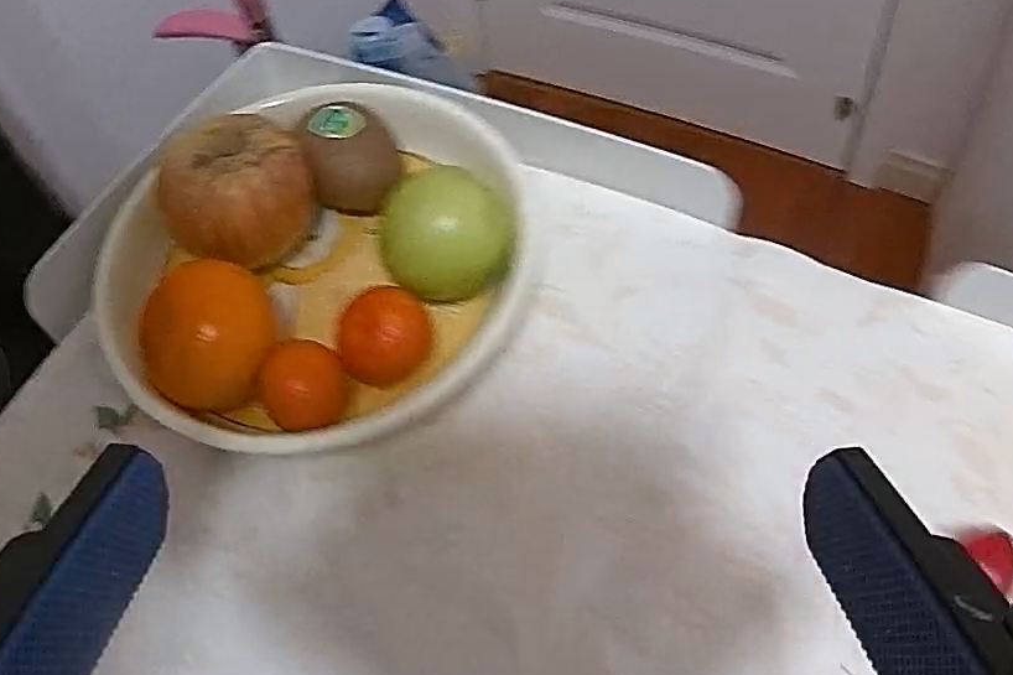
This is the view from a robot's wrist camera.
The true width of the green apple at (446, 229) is 5.4 cm.
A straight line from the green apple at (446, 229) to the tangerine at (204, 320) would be 10.0 cm long.
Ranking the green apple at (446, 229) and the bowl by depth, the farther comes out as the bowl.
